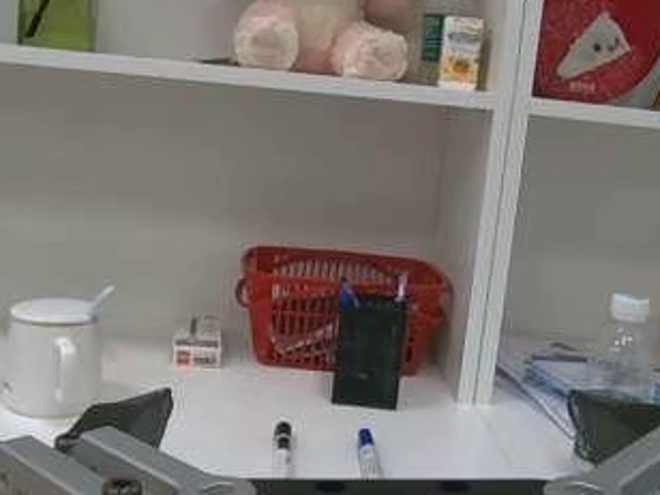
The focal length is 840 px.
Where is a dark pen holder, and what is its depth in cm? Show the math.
Pixel: (369, 348)
Edges: (337, 347), (403, 355)
Size in pixels = √((403 − 337)² + (355 − 347)²) = 66 px
Physical size ≈ 7.1 cm
Distance = focal length × physical size ÷ size in pixels = 840 × 7.1 ÷ 66 = 90.4 cm
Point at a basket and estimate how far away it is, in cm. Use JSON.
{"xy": [298, 307], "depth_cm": 97.8}
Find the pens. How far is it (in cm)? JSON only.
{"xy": [369, 453], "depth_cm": 77.1}
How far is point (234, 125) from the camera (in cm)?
111.6
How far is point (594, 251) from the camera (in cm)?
117.6
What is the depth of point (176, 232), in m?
1.133
